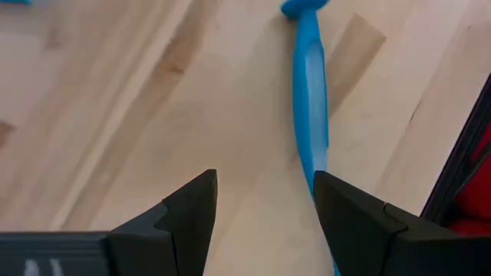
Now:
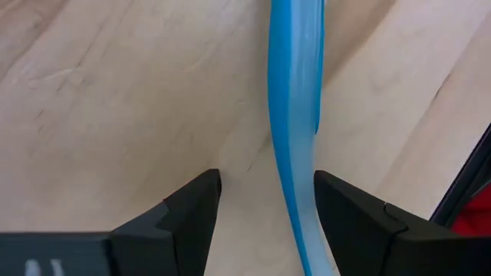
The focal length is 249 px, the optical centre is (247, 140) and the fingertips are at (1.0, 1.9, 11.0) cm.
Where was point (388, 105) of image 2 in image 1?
[374, 128]
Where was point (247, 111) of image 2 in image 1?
[278, 138]
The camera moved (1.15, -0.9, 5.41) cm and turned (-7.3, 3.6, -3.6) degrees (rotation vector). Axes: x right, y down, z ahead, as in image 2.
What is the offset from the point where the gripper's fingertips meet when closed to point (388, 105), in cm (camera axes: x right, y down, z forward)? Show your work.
In image 1: (374, 128)
Lens distortion: small
With the camera's turn undone = (374, 128) rotated by (7.3, -3.6, 3.6) degrees = (358, 104)
Disparity in x = 358 - 388 = -30 px
Pixels from centre = 358 - 247 = 111 px
Depth = (focal length * move right - pixels from centre * move ahead) / disparity = (249 * 1.15 - 111 * 5.41) / (-30) = (286.35 - 600.51) / (-30) = -314.16 / (-30) = 10.5 cm
Right of the camera = (x - centre x) * depth / focal length = (388 - 247) * 10.5 / 249 = 5.9 cm
Down from the camera = (y - centre y) * depth / focal length = (105 - 140) * 10.5 / 249 = -1.5 cm
From the fingertips = (right, down, depth) - fingertips = (5.9, -1.5, 10.5) - (1.0, 1.9, 11.0) = (4.9, -3.4, -0.5) cm
Is that point where the fingertips would close? no
